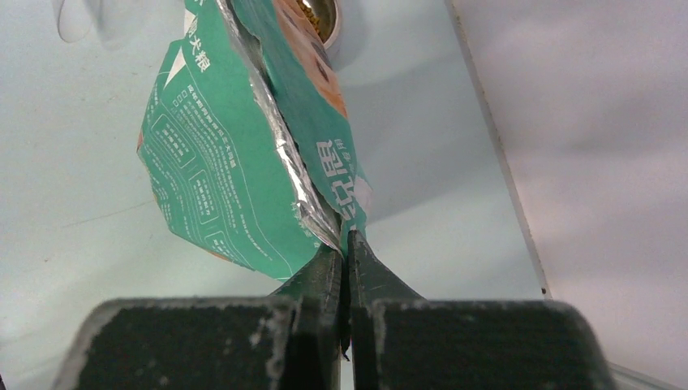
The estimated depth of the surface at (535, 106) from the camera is 53 cm.
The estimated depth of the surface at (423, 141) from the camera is 55 cm.
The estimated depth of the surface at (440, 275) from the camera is 54 cm.
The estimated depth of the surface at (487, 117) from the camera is 60 cm.
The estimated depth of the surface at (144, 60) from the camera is 42 cm.
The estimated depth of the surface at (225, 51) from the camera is 15 cm.
